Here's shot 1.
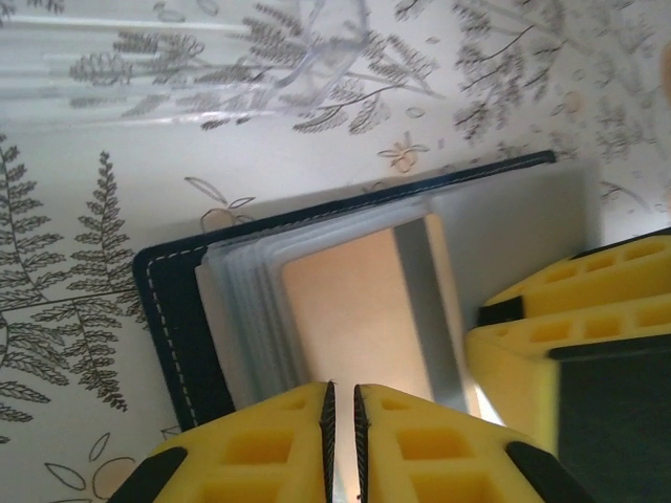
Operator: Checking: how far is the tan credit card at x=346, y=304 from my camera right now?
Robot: 0.115 m
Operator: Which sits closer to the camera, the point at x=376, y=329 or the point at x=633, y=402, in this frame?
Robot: the point at x=633, y=402
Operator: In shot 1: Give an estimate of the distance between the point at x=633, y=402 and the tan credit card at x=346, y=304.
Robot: 0.069 m
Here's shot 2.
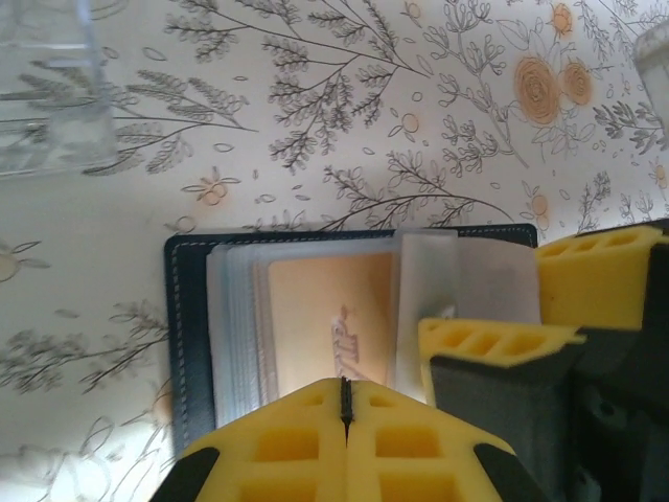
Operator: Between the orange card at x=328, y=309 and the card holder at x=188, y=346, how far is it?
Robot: 0.050 m
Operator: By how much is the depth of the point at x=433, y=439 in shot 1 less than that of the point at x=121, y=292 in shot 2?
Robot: 0.057 m
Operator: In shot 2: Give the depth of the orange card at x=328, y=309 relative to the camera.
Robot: 0.150 m
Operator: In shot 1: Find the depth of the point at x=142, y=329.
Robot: 0.100 m
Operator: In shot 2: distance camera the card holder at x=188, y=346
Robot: 0.135 m
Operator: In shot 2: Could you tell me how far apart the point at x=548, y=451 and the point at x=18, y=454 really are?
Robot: 0.138 m
